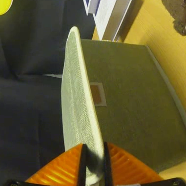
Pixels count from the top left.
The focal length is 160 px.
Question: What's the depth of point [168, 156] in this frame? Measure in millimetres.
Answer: 179

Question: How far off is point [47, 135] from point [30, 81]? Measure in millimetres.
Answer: 446

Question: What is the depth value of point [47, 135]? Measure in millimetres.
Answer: 857

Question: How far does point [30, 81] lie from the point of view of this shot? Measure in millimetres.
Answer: 1039

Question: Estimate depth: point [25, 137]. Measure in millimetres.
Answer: 813

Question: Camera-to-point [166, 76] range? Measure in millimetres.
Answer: 264

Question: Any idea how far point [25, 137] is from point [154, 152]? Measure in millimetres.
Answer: 803

